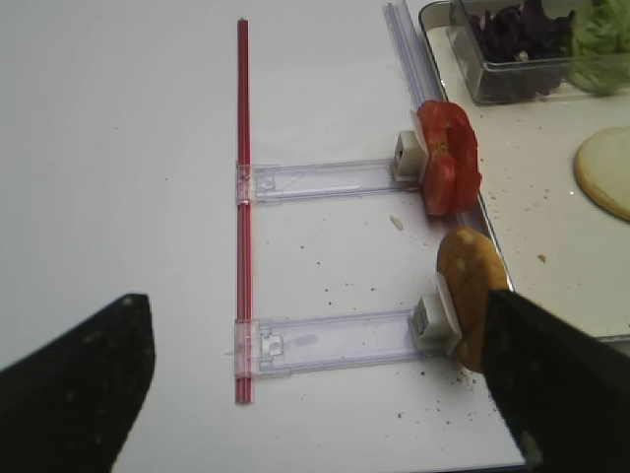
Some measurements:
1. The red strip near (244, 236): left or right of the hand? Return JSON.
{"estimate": "left"}
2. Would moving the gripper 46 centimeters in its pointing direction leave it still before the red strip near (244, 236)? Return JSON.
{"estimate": false}
